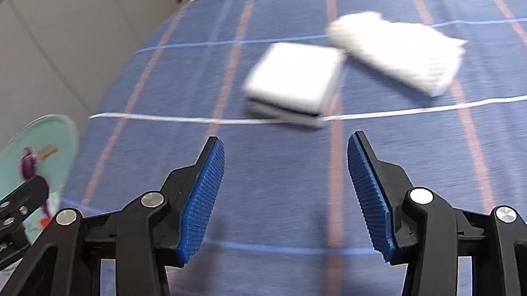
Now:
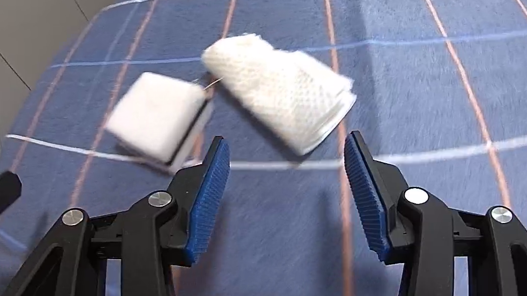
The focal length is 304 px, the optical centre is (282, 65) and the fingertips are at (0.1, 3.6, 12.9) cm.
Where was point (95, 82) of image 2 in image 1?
[204, 59]
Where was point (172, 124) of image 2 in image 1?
[325, 81]
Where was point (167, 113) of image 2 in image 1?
[318, 72]
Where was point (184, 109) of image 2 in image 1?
[332, 68]
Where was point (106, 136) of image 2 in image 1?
[232, 104]
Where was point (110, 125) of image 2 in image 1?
[250, 88]
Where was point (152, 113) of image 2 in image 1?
[301, 73]
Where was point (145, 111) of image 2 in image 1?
[292, 71]
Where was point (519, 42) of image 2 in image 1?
out of view
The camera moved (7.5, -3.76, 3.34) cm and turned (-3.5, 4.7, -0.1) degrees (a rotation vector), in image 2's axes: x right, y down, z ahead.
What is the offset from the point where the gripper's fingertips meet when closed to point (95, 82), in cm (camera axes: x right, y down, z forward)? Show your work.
In image 1: (204, 59)
Lens distortion: too large to triangulate
Depth ≈ 24.1 cm
Right of the camera ≈ -17.1 cm
Down from the camera ≈ 1.5 cm
From the fingertips = (right, down, depth) - fingertips = (-17.1, 1.5, 24.1) - (0.1, 3.6, 12.9) = (-17.2, -2.1, 11.2) cm
Between the fingers? no
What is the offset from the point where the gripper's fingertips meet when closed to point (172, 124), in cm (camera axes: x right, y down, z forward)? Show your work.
In image 1: (325, 81)
Lens distortion: small
Corrected for the turn = (325, 81) rotated by (3.5, -4.7, 0.1) degrees = (300, 62)
Parallax in x = 300 - 172 = 128 px
Pixels from centre = 300 - 282 = 18 px
Depth = (focal length · move right - pixels from centre · move ahead) / parallax = (304 · 7.5 - 18 · 3.34) / 128 = (2280 - 60.12) / 128 = 2219.88 / 128 = 17.3 cm
Right of the camera ≈ -6.6 cm
Down from the camera ≈ 3.6 cm
From the fingertips = (right, down, depth) - fingertips = (-6.6, 3.6, 17.3) - (0.1, 3.6, 12.9) = (-6.7, 0.0, 4.4) cm
Between the fingers? no
